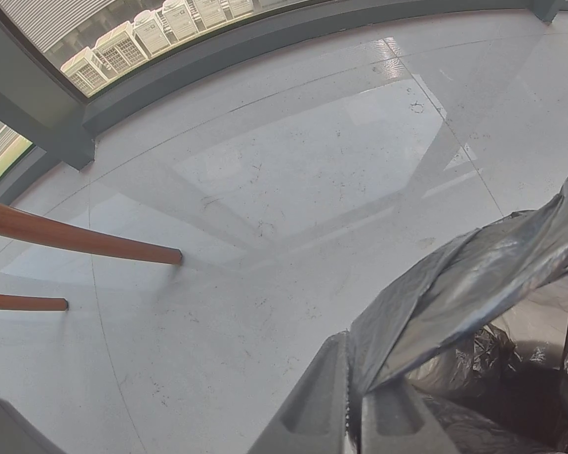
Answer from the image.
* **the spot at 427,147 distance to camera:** 43.8 cm
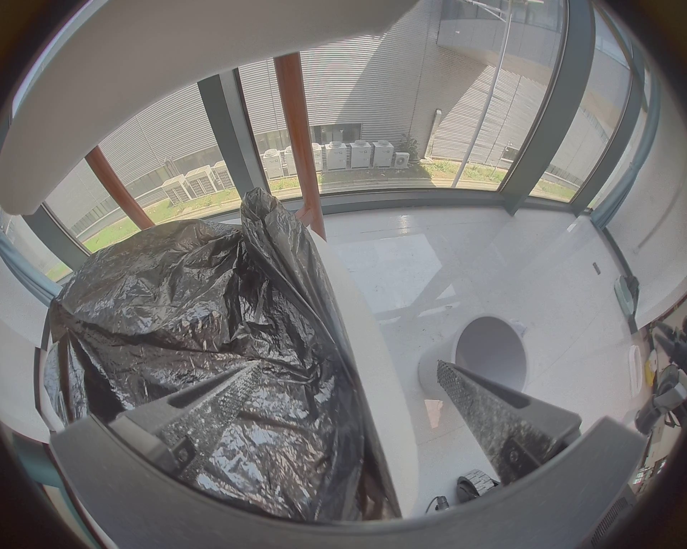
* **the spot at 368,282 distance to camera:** 68.2 cm
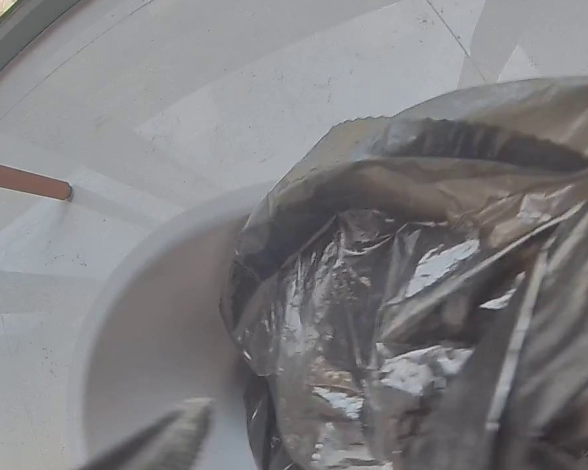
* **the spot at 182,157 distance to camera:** 44.8 cm
